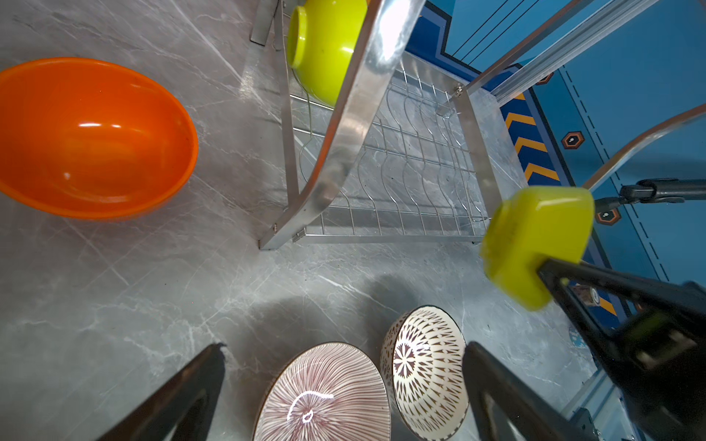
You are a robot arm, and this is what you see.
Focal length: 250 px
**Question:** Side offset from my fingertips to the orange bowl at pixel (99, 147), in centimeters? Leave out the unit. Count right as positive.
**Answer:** -18.7

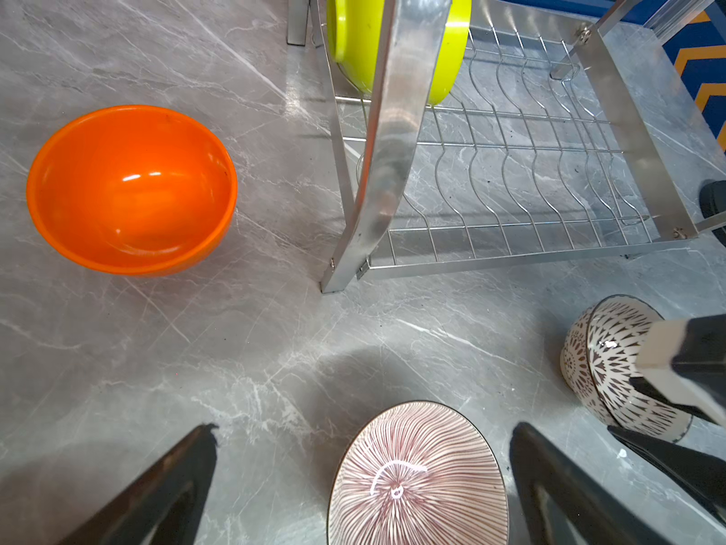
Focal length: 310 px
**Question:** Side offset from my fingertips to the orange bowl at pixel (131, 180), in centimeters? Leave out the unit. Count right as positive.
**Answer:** -16.5

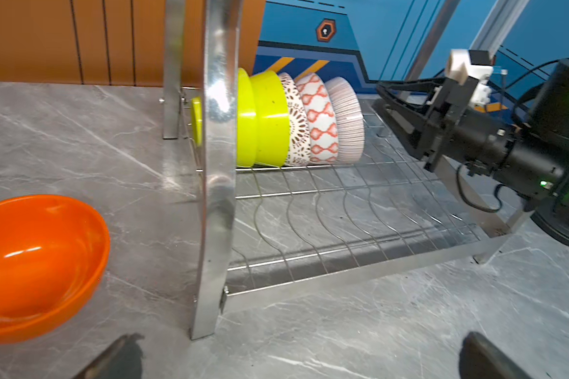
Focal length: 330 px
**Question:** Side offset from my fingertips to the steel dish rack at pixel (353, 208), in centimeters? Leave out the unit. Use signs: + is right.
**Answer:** 7.2

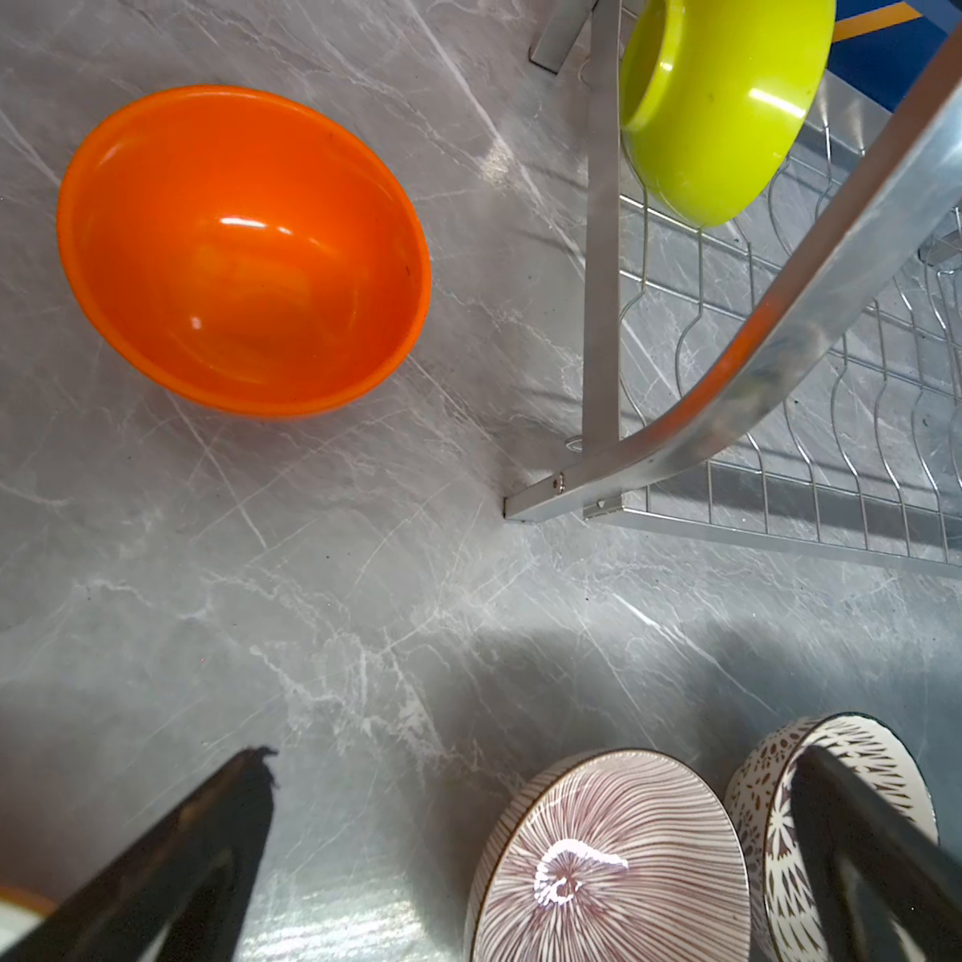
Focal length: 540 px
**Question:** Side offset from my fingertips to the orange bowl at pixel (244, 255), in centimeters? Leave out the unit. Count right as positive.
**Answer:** -11.2

